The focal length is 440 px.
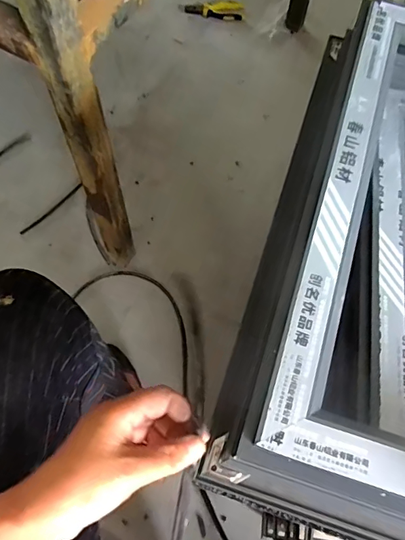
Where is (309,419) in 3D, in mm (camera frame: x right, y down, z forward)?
(73, 101, 295)

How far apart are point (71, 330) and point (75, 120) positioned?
302 mm

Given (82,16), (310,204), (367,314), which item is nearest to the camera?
(310,204)

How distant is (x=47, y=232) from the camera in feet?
3.480

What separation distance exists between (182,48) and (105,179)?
78.9 cm

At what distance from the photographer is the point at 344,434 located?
29.2cm

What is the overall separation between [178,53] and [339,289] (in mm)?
1204

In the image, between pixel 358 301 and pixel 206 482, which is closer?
pixel 206 482

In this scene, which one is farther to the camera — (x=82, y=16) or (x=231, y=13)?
(x=231, y=13)

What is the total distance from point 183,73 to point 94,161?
0.705m

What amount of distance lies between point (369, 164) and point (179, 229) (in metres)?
0.721

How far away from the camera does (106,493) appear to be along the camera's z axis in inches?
10.76

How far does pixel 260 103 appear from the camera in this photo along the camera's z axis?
1.187 meters

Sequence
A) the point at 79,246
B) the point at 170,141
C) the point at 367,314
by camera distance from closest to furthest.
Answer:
the point at 367,314, the point at 79,246, the point at 170,141

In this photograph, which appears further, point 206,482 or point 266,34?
point 266,34

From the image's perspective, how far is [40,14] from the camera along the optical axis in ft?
1.590

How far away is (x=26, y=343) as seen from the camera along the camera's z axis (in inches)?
17.73

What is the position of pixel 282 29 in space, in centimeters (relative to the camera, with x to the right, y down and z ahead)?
(23.7, -71.5, 134.3)

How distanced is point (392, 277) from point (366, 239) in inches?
1.87

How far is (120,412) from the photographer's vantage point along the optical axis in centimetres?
30.3

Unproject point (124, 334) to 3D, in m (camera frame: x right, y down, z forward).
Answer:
(-0.165, 0.138, 0.937)

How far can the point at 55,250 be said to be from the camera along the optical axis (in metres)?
1.043

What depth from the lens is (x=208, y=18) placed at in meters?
1.386
